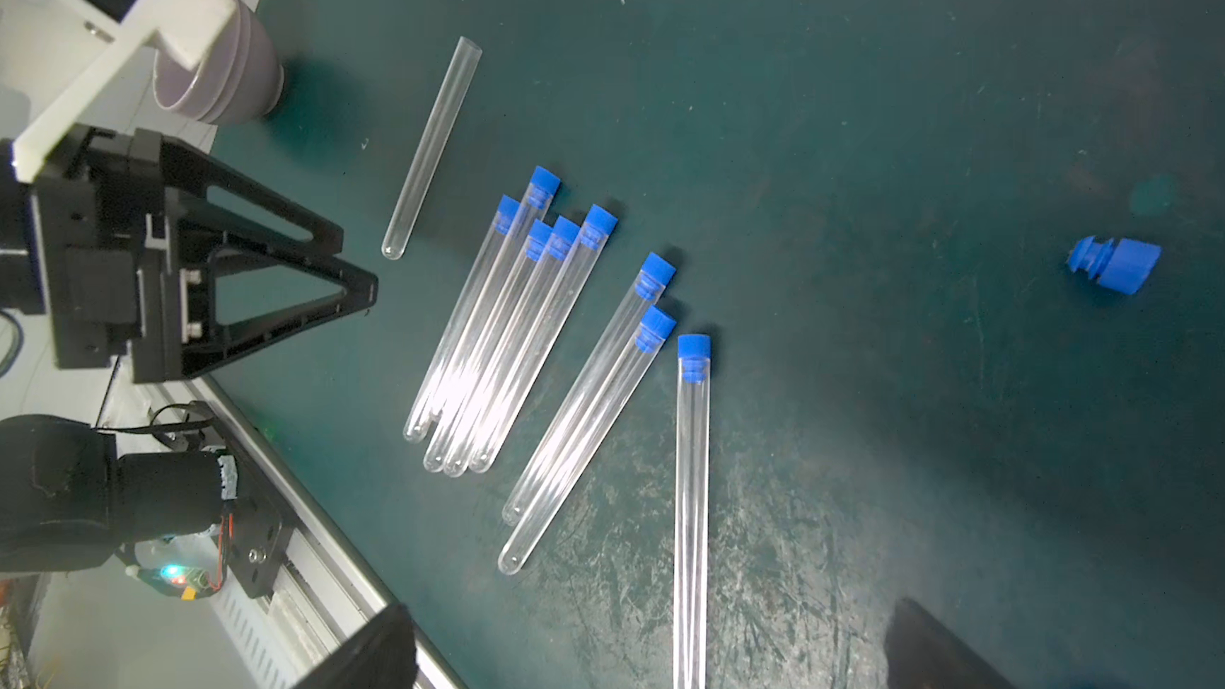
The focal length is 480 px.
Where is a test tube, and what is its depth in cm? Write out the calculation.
Location: (639, 349)
Edge pixels: (500, 570), (663, 312)
Apparent span = sqrt((663 - 500)^2 + (570 - 312)^2) = 305 px
Real span: about 16.5 cm
Distance = focal length * real span / apparent span = 480 * 16.5 / 305 = 26.0 cm
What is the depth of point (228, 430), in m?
0.41
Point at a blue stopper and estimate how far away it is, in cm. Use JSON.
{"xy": [1120, 263], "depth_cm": 15.6}
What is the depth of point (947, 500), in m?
0.18
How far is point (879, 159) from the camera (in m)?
0.21
